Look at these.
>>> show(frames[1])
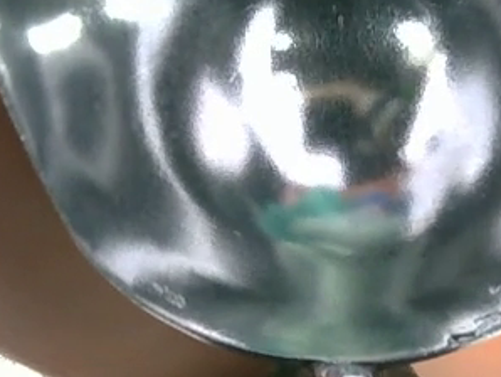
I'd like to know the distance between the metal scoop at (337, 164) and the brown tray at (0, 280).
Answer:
Around 1.7 inches.
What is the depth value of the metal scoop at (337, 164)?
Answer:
The depth is 3.3 inches.
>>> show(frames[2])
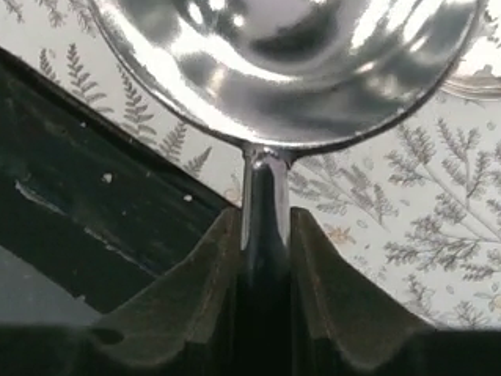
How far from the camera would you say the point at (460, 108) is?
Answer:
11.7 inches from the camera.
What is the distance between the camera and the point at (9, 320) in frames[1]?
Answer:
3.3 inches, roughly.
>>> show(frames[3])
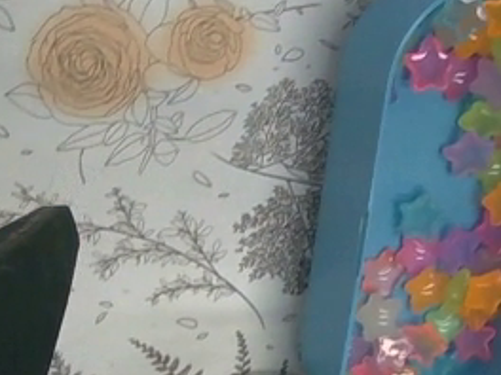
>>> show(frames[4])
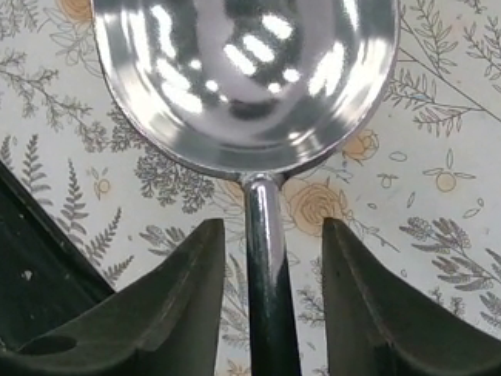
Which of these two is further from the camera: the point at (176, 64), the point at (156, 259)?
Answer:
The point at (156, 259), I'd say.
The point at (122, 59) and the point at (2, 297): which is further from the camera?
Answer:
The point at (2, 297) is further.
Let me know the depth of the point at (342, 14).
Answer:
The point at (342, 14) sits about 5.2 inches away.
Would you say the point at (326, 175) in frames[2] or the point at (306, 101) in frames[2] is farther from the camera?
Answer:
The point at (326, 175) in frames[2] sits farther back.
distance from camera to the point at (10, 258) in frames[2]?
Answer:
The point at (10, 258) in frames[2] sits about 17.0 inches away.
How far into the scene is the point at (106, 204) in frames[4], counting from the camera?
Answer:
About 13.8 inches from the camera.
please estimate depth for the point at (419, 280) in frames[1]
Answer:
It's 3.5 inches away.
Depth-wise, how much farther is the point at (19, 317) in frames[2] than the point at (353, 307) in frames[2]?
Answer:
Approximately 14.5 inches.
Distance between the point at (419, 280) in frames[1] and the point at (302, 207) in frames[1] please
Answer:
Just about 0.8 inches.
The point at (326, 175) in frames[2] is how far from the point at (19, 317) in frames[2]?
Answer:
Roughly 10.3 inches in a straight line.
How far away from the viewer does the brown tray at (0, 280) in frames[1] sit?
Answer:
Around 3.3 inches.
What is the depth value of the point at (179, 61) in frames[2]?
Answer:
Close to 4.1 inches.
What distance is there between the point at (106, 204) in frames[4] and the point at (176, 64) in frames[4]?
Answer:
About 9.0 inches, straight-line.
